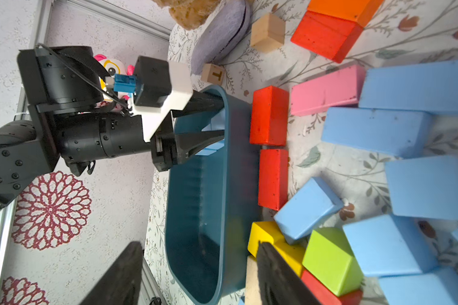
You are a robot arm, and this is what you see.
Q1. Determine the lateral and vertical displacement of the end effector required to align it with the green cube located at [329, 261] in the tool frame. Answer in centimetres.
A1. 9.5 cm right; 5.5 cm down.

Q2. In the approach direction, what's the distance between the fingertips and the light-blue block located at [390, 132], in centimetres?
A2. Approximately 6.7 cm.

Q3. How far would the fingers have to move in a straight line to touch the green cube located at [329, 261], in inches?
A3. Approximately 4.5 in.

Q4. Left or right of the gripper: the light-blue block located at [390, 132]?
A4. Right.

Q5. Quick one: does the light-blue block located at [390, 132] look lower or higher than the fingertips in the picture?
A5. Higher.

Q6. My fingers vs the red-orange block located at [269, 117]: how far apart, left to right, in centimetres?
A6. 7.4 cm right.

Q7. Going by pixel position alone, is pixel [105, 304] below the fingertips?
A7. Yes.

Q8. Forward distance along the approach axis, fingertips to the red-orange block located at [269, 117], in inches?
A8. Approximately 5.7 in.

